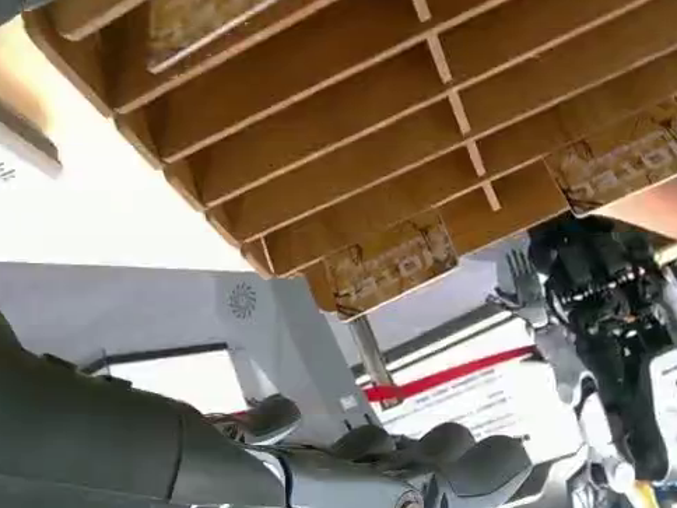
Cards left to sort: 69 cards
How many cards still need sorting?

There are 69 cards left to sort.

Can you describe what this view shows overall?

A brown wooden rack with rows of slots fills the upper part of the tilted view, and a few patterned brown cards sit in it. Grey robotic fingers reach in along the bottom, and black and grey machinery with a hand-like part is at the right. Behind them are pale walls and a red stripe over a white panel with writing.

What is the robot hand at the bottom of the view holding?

Nothing that can be seen.

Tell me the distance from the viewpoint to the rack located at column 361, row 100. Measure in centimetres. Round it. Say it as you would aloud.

twenty-two centimetres

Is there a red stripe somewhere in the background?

Yes, a red stripe runs across the background.

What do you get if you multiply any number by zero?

Multiplying any number by zero gives zero.

